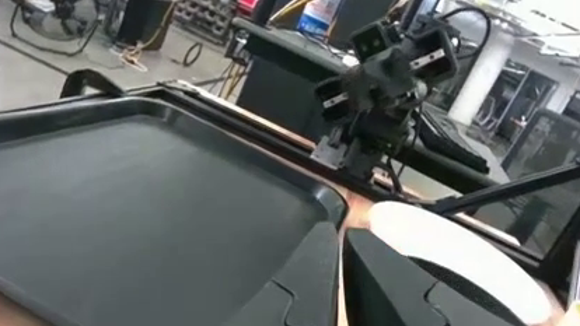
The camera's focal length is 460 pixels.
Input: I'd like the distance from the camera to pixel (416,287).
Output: 0.071 m.
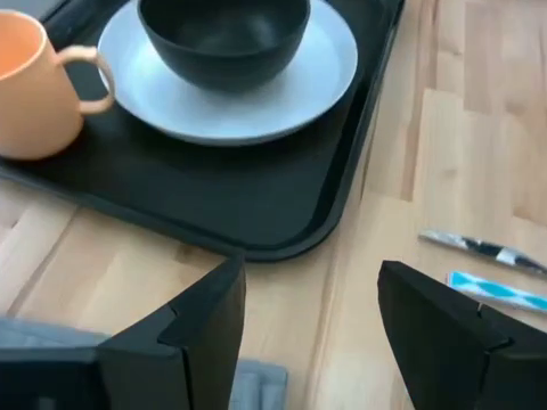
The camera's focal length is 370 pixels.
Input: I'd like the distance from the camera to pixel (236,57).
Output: 0.293 m.
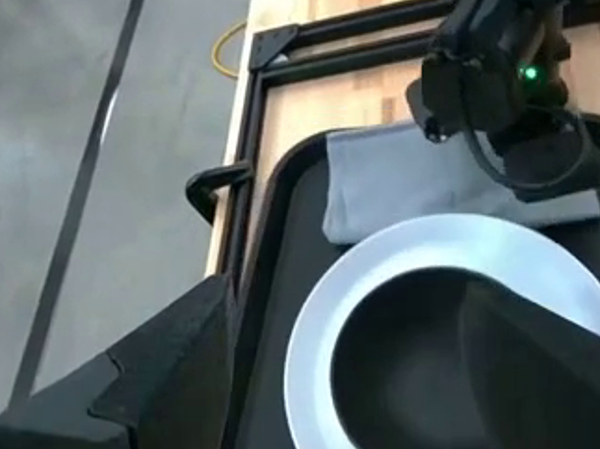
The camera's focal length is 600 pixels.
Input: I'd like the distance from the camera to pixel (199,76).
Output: 2.087 m.
